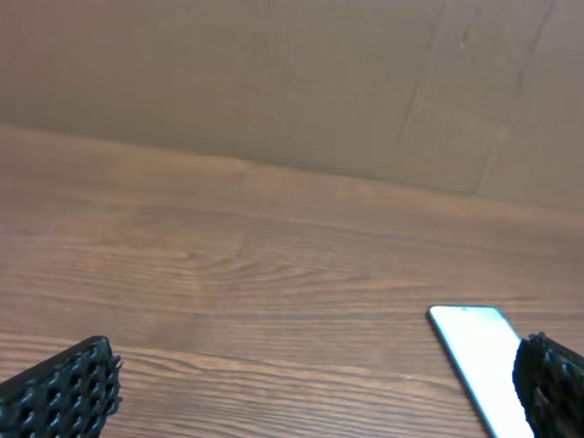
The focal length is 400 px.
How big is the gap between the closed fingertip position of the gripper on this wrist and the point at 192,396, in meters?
0.204

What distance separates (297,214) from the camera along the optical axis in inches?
19.44

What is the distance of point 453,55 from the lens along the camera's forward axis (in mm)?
529

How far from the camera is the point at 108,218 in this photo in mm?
429

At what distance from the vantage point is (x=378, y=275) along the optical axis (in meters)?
0.410

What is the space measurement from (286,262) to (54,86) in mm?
447

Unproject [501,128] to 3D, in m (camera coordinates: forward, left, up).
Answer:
(0.578, -0.316, 0.136)

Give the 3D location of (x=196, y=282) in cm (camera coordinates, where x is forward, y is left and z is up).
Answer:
(36.3, 8.6, -5.8)

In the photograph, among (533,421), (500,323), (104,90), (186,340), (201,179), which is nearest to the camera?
(533,421)

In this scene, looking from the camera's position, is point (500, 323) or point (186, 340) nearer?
point (186, 340)

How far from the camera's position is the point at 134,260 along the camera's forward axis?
0.376 metres

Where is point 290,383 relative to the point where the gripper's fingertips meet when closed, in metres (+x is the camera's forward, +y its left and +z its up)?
(0.190, 0.004, -0.085)

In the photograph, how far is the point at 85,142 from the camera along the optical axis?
583 mm

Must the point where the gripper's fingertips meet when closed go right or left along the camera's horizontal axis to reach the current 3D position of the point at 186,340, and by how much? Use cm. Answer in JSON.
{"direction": "left", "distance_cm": 8.4}

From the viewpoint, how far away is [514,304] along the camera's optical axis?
0.400m

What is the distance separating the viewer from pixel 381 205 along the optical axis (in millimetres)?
552

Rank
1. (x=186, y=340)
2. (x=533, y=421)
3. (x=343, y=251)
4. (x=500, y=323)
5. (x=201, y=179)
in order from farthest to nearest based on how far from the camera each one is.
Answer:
(x=201, y=179), (x=343, y=251), (x=500, y=323), (x=186, y=340), (x=533, y=421)

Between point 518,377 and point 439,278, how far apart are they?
35.2 cm

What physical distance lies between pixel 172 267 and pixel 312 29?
14.05 inches

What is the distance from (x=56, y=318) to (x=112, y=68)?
1.277 ft

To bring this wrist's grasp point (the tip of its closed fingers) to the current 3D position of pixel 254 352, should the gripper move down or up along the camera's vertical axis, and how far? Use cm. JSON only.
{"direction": "down", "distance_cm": 6.8}

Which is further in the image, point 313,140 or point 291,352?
point 313,140

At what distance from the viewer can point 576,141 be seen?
586 millimetres

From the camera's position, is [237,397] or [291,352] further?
[291,352]

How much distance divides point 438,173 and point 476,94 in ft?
0.422

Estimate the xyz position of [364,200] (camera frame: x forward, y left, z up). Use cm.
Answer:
(55.5, -10.2, 2.7)

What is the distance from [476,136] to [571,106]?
5.48 inches
